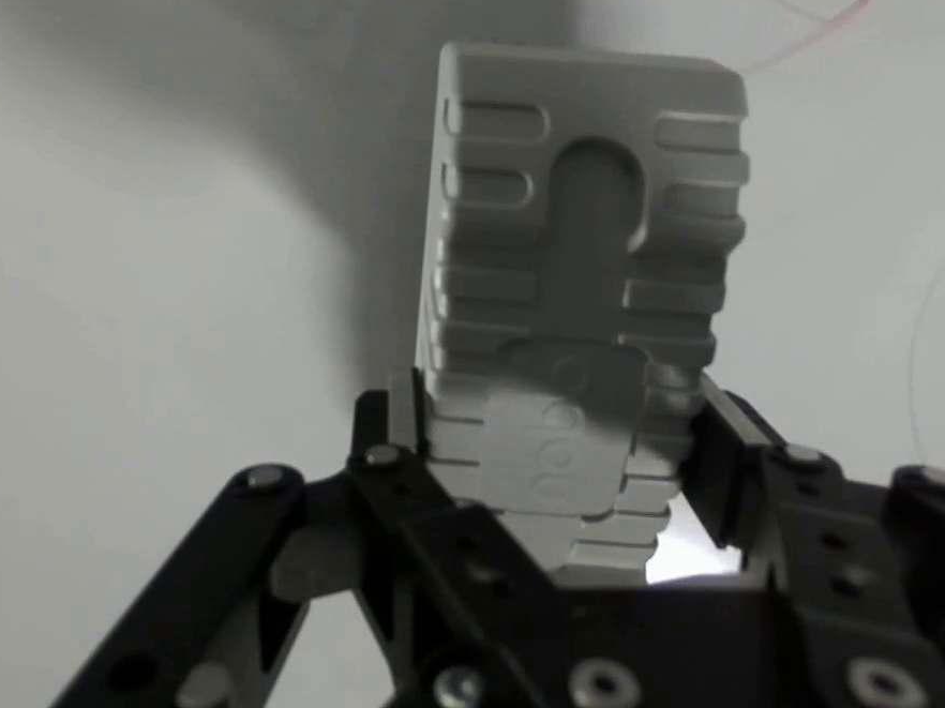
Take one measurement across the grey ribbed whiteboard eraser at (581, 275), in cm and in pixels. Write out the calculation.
Physical size: about 10.1 cm
Endpoints: (558, 569), (599, 52)
Apparent size = sqrt((599 - 558)^2 + (569 - 52)^2) = 519 px
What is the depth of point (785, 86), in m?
0.225
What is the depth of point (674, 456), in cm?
15.5
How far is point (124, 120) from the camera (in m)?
0.243
